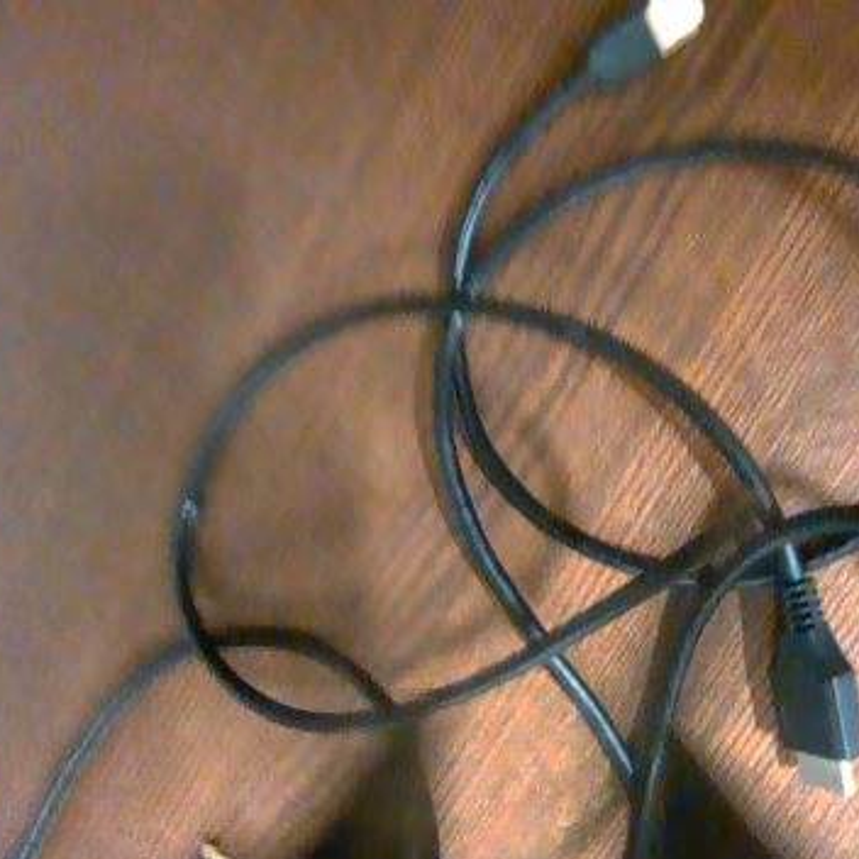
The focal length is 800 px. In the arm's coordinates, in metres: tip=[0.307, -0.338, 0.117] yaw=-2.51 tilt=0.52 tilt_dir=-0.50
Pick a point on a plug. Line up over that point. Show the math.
Plug: pixel (823, 735)
Where the gripper would land: (652, 583)
Error right in the image ≈ 0.044 m
Error up in the image ≈ -0.035 m
Image right, in the arm's axes = (cos(yaw), sin(yaw)) = (cos(-2.51), sin(-2.51)) = (-0.807, -0.590)
Image up, in the arm's axes = (-sin(yaw), cos(yaw)) = (0.590, -0.807)
Move = error right × image right + error up × image up = 0.044 × (-0.807, -0.590) + (-0.035) × (0.590, -0.807) = (-0.056, 0.002) m
New position = tip + move = (0.307, -0.338) + (-0.056, 0.002) = (0.251, -0.336) m
Length of the move = √((-0.056)² + 0.002²) = 0.056 m
Already lined up (within 0.02 m)? 0.056 ≥ 0.02, so no
